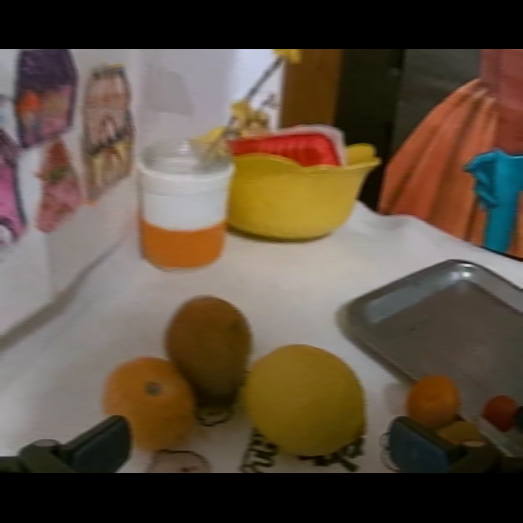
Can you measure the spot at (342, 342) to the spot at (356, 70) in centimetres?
60.3 cm
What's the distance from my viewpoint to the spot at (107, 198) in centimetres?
29.8 cm
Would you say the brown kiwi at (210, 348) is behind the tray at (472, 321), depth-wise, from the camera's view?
no
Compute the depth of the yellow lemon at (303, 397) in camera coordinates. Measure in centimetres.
17.5 cm
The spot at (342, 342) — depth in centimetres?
29.1 cm
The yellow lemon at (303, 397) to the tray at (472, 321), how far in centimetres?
22.8 cm
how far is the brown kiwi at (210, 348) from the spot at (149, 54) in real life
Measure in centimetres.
27.2 cm
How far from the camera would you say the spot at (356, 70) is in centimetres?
69.4 cm
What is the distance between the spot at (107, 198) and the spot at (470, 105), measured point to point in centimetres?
69.4 cm
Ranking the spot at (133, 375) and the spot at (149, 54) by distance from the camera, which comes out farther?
the spot at (149, 54)
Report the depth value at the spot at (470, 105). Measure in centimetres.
66.7 cm
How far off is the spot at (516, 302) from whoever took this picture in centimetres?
34.5 cm
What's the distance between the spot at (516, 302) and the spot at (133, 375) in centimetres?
36.0 cm
